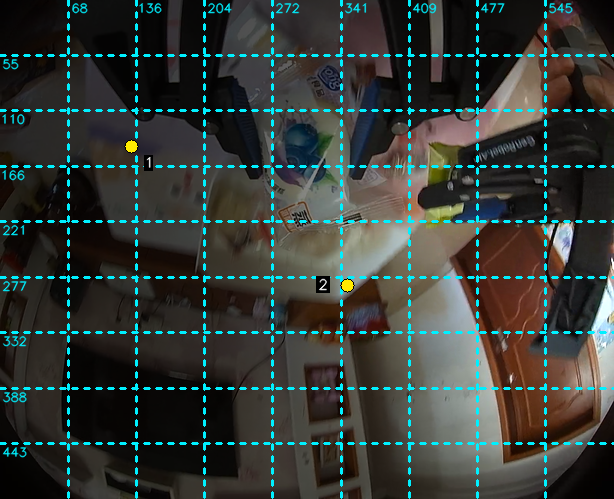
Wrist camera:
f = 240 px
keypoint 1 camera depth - 0.270 metres
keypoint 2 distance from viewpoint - 0.490 metres
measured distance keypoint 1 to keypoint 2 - 0.487 metres
